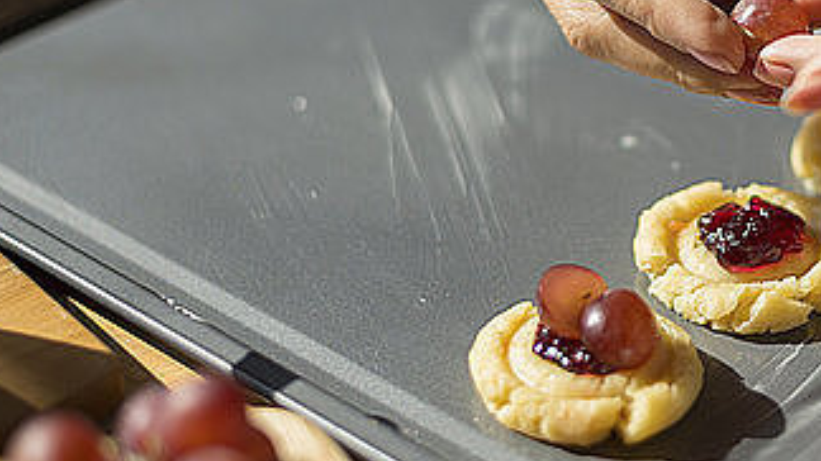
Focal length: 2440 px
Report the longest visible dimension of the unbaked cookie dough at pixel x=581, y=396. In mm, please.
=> Approximately 55 millimetres
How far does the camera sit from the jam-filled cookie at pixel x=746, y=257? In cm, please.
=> Approximately 65.1 centimetres
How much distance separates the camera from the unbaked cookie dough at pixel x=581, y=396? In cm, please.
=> Approximately 59.7 centimetres
